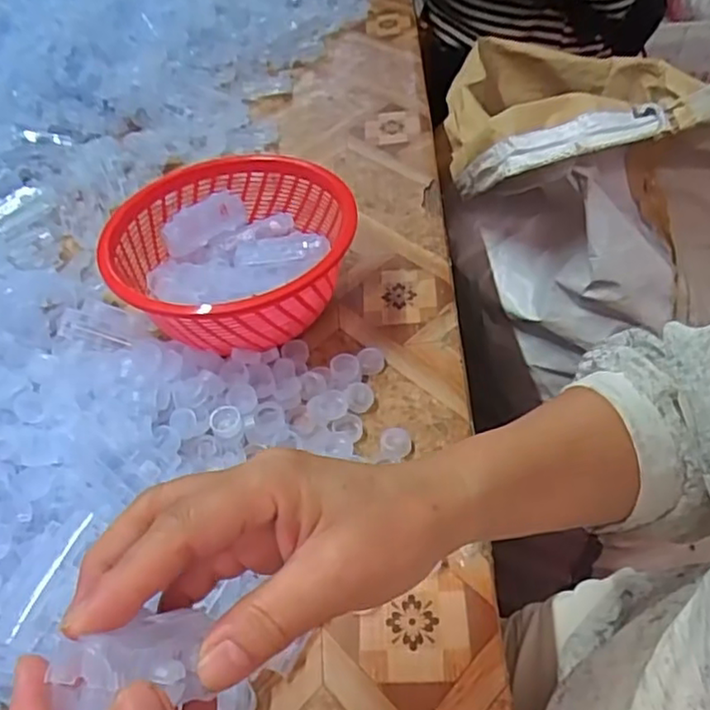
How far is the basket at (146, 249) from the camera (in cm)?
49.7
